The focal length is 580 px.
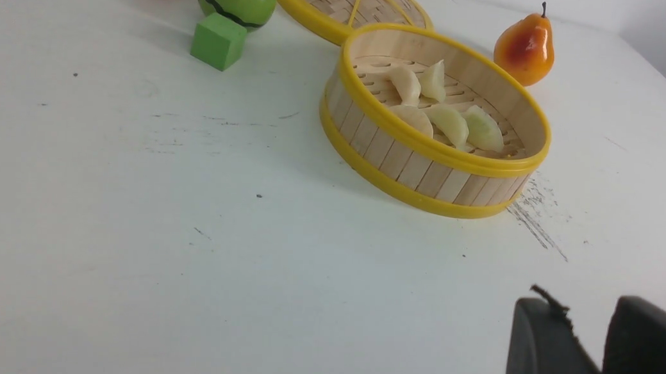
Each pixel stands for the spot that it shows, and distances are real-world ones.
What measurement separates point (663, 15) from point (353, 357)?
111.2 cm

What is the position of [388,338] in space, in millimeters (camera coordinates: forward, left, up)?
(391, -38, -103)

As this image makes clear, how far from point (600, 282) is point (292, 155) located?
30.3 cm

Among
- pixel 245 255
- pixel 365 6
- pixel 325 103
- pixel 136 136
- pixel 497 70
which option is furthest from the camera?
pixel 365 6

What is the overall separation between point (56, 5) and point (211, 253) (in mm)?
308

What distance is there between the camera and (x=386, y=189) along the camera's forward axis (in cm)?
50.9

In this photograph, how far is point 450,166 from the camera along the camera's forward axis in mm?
480

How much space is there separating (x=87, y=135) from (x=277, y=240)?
160mm

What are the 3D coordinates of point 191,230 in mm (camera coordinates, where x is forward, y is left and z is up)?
(402, 97, -30)

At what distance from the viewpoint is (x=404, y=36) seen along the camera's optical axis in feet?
2.056

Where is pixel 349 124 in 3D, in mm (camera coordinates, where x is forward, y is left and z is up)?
(513, -14, 55)

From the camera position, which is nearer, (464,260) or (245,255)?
(245,255)

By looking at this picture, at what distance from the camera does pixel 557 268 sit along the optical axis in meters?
0.515

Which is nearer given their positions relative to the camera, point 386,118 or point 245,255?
point 245,255

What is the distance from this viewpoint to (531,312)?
102 mm

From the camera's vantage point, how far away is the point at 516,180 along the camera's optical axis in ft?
1.704

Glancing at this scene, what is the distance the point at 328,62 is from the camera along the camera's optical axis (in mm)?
646

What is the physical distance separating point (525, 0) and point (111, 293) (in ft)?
3.003

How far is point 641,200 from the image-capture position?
2.204ft

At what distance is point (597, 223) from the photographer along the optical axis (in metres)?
0.597

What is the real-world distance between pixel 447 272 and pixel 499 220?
108 mm

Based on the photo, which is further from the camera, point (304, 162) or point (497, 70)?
point (497, 70)

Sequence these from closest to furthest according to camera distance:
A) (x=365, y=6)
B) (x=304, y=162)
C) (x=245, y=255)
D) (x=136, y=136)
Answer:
(x=245, y=255)
(x=136, y=136)
(x=304, y=162)
(x=365, y=6)
